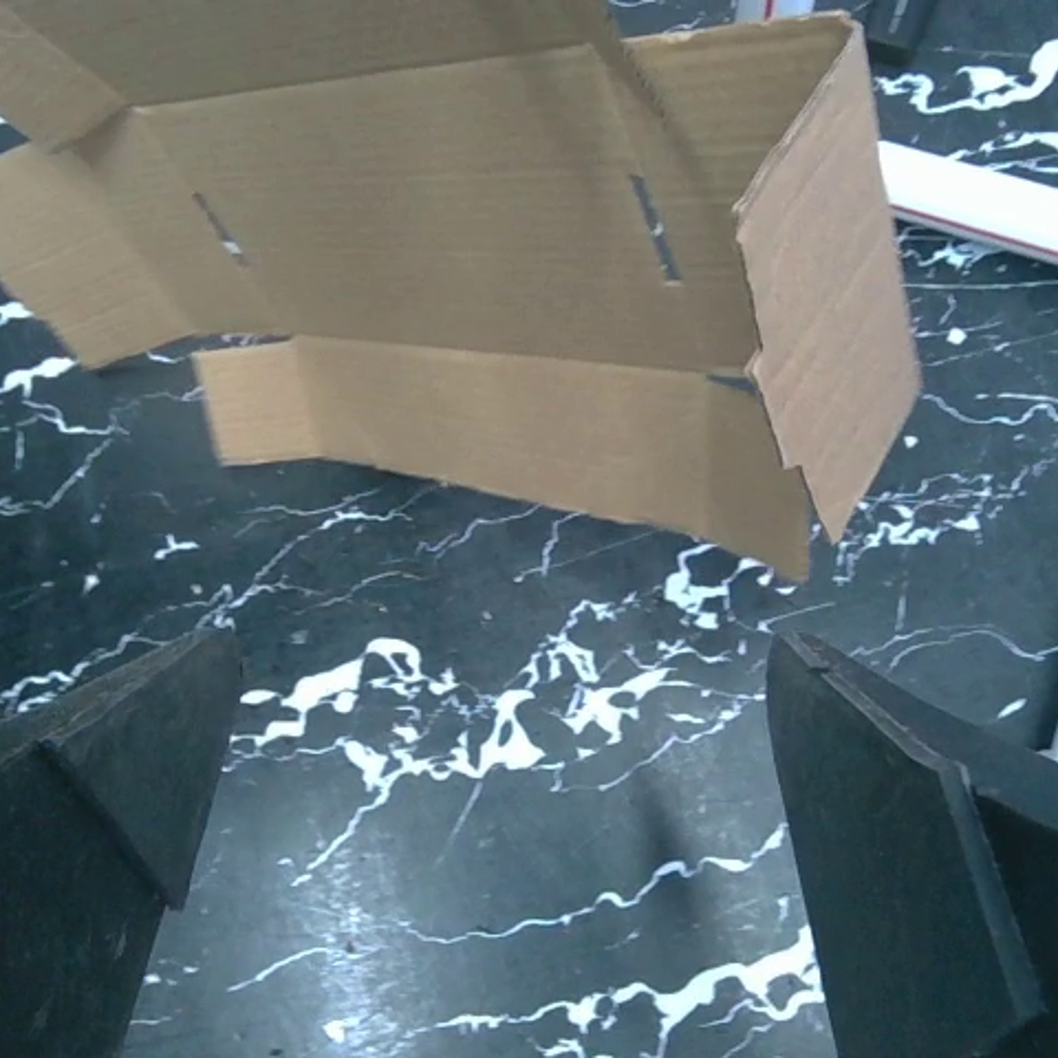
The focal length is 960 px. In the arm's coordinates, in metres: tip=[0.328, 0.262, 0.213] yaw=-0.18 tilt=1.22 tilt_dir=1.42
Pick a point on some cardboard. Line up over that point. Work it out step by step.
Cardboard: pixel (547, 221)
Where the gripper would land: (552, 778)
Gap right in the picture ~ 0.007 m
Gap up in the picture ~ 0.111 m
Picture right, in the arm's axes = (cos(yaw), sin(yaw)) = (cos(-0.18), sin(-0.18)) = (0.984, -0.179)
Picture up, in the arm's axes = (-sin(yaw), cos(yaw)) = (0.179, 0.984)
Move = gap right * picture right + gap up * picture up = 0.007 * (0.984, -0.179) + 0.111 * (0.179, 0.984) = (0.027, 0.108) m
Target = tip + move = (0.328, 0.262) + (0.027, 0.108) = (0.355, 0.370) m
Distance to move = sqrt(0.027**2 + 0.108**2) = 0.111 m
Lined up to begin with (within 0.02 m)? 0.111 >= 0.02, so no
